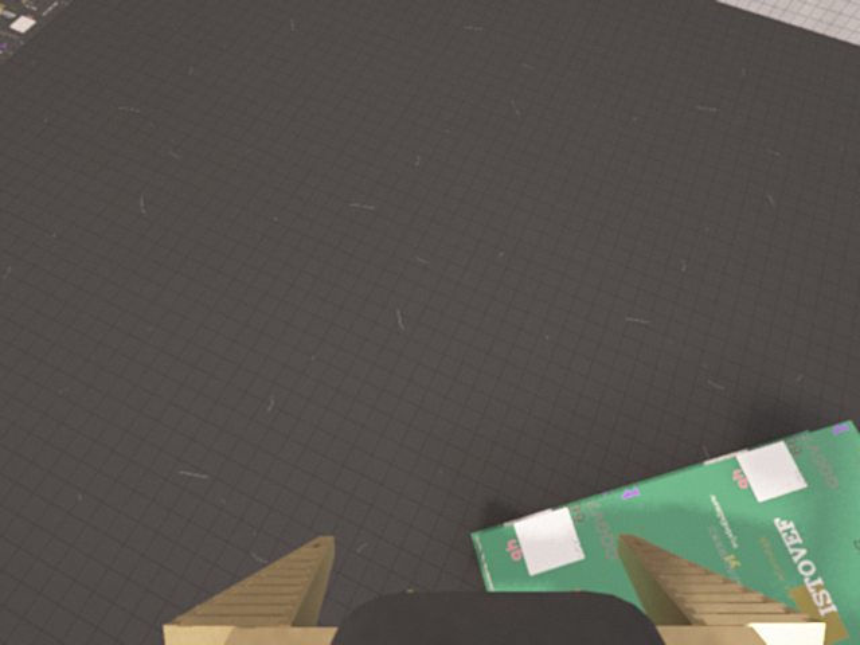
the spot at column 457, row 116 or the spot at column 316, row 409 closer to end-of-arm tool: The spot at column 316, row 409
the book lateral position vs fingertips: Right 0.12 metres
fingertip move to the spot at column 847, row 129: Right 0.28 metres; up 0.17 metres; forward 0.24 metres
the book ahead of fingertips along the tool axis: 0.07 metres
